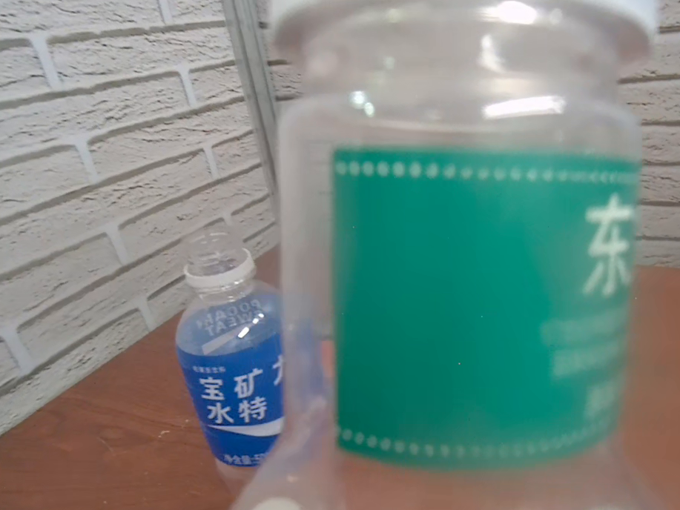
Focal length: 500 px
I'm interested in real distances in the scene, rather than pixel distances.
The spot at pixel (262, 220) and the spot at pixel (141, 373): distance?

My estimate is 0.334 meters.

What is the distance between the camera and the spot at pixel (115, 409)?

It's about 0.526 meters away.

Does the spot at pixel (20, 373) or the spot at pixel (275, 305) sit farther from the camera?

The spot at pixel (20, 373) sits farther back.

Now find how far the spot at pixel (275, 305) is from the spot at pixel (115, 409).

They're about 0.333 meters apart.

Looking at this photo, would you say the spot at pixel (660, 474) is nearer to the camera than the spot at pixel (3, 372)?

yes

